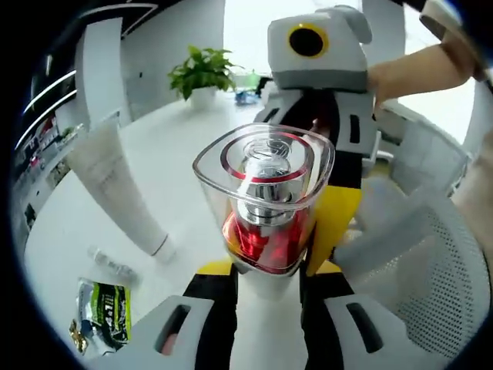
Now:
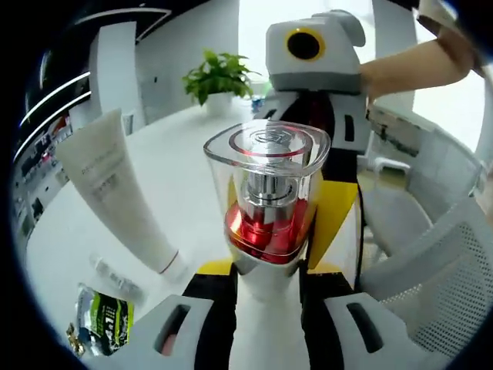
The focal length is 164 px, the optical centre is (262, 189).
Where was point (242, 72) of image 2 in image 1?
[225, 67]
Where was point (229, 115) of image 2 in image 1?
[212, 108]
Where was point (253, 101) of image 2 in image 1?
[237, 94]
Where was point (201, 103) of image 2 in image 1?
[185, 98]
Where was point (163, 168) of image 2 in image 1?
[151, 163]
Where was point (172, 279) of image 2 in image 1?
[163, 261]
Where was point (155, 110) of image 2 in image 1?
[140, 106]
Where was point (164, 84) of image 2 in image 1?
[149, 79]
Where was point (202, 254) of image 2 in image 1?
[190, 237]
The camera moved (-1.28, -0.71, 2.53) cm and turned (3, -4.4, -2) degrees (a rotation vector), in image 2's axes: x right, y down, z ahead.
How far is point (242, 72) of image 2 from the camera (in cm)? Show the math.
Same point in image 1: (225, 67)
Lens distortion: too large to triangulate
Estimated depth ≈ 65.0 cm
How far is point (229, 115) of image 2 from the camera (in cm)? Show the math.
Same point in image 1: (212, 108)
Lens distortion: too large to triangulate
Estimated depth ≈ 78.3 cm
